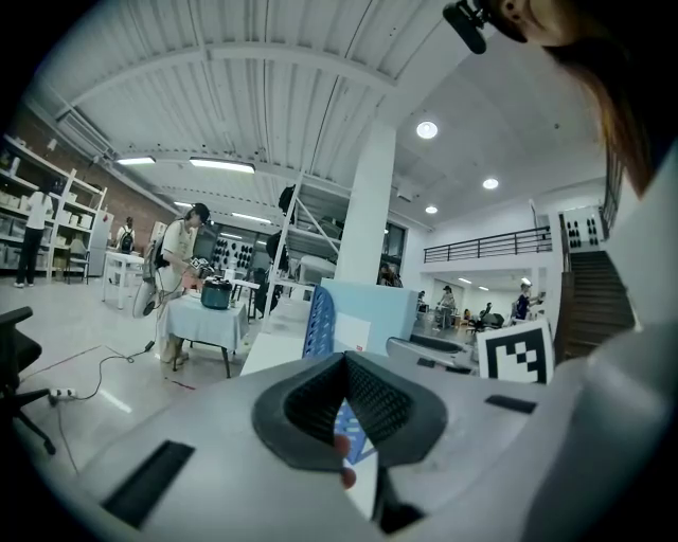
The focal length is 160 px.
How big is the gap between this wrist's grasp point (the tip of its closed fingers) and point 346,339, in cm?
20.6

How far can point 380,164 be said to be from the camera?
1158 mm

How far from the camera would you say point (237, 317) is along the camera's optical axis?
1.226 m

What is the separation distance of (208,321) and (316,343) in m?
1.326

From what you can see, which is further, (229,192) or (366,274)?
(229,192)

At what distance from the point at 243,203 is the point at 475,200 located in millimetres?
8649

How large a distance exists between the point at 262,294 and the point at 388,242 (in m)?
7.176

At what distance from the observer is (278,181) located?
294.7 centimetres

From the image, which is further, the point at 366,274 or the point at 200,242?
the point at 200,242

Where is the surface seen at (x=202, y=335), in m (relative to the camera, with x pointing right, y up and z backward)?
(-1.205, -0.540, -1.079)

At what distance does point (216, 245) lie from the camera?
4775 millimetres

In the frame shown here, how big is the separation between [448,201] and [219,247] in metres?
9.389

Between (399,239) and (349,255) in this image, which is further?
(399,239)

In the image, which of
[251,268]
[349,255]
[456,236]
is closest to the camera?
[349,255]

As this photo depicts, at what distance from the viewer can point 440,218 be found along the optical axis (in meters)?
7.025

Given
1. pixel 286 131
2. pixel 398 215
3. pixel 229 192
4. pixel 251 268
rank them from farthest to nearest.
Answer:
pixel 398 215
pixel 251 268
pixel 229 192
pixel 286 131

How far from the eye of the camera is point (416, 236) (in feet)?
23.993

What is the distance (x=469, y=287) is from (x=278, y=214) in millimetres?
8098

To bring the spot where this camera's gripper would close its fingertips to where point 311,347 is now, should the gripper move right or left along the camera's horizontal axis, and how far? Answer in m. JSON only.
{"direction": "left", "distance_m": 0.082}

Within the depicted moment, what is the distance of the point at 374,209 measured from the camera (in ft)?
3.692

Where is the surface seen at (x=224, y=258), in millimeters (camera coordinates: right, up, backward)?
(-4142, 504, -4883)

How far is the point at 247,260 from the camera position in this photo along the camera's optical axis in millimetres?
5112

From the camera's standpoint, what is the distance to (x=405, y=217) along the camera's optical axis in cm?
745.9

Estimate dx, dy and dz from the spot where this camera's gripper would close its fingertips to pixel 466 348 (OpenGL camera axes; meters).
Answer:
(0.134, -0.033, -0.035)

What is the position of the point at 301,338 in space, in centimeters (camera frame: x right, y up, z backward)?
(-32.1, -52.0, -120.1)

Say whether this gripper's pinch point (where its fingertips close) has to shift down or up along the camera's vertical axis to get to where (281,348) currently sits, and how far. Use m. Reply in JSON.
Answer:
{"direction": "down", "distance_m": 0.285}

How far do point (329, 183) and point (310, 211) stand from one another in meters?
0.573
